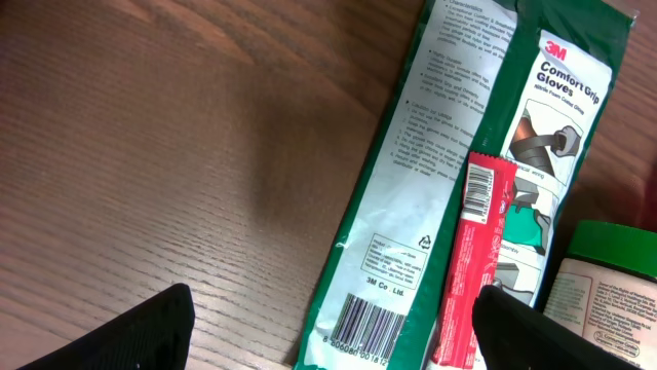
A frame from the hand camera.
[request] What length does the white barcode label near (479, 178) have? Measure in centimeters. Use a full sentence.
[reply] In the real world, the longest dimension of the white barcode label near (479, 178) is about 3.2 centimeters.
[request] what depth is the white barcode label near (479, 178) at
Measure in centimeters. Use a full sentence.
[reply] The white barcode label near (479, 178) has a depth from the camera of 19.4 centimeters.
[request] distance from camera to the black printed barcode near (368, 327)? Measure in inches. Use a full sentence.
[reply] The camera sees the black printed barcode near (368, 327) at a depth of 7.5 inches.
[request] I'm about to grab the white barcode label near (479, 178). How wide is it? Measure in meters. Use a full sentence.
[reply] The breadth of the white barcode label near (479, 178) is about 0.015 meters.
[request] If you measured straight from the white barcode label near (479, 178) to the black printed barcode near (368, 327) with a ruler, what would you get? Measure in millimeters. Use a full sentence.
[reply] The straight-line distance between the white barcode label near (479, 178) and the black printed barcode near (368, 327) is 108 millimeters.
